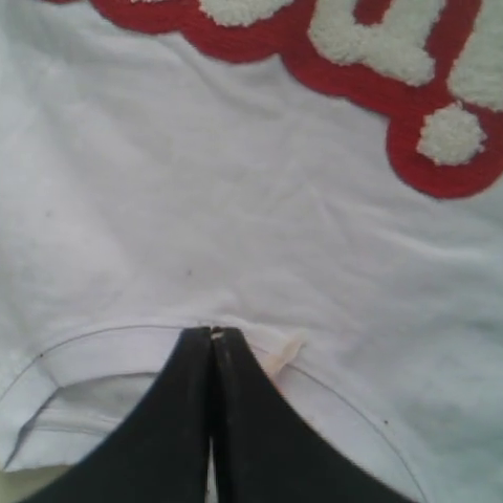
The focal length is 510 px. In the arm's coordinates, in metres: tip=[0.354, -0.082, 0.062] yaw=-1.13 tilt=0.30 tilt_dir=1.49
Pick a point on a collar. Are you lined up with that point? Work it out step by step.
Collar: at (85, 357)
Spot straight below the gripper: (267, 269)
Error right in the image ≈ -0.076 m
Error up in the image ≈ -0.044 m
Image right, in the arm's axes = (cos(yaw), sin(yaw)) = (cos(-1.13), sin(-1.13)) = (0.427, -0.904)
Image up, in the arm's axes = (-sin(yaw), cos(yaw)) = (0.904, 0.427)
Move = error right × image right + error up × image up = -0.076 × (0.427, -0.904) + (-0.044) × (0.904, 0.427) = (-0.072, 0.050) m
New position = tip + move = (0.354, -0.082) + (-0.072, 0.050) = (0.282, -0.032) m
Length of the move = √((-0.072)² + 0.050²) = 0.088 m
Lined up (within 0.02 m)? 0.088 ≥ 0.02, so no
